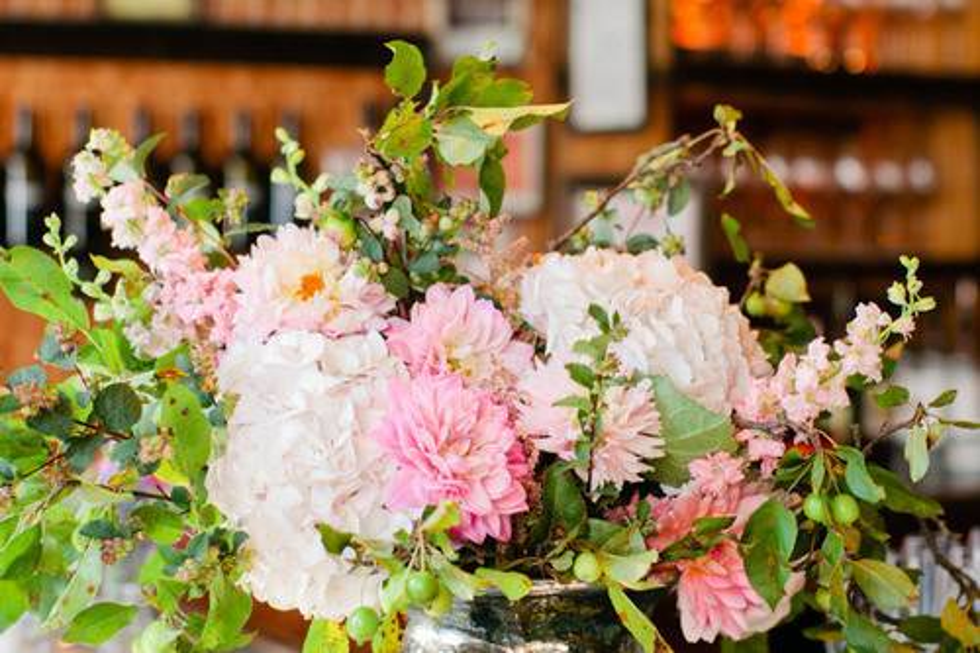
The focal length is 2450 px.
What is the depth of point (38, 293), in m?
1.425
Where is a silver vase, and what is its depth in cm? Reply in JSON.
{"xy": [526, 624], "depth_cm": 140.8}
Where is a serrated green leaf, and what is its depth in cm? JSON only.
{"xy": [769, 550], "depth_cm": 138.5}
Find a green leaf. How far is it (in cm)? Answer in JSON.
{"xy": [686, 432], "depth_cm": 138.8}
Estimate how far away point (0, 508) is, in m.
1.378
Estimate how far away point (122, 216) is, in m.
1.481
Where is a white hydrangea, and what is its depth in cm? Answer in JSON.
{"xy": [306, 465], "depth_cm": 134.8}
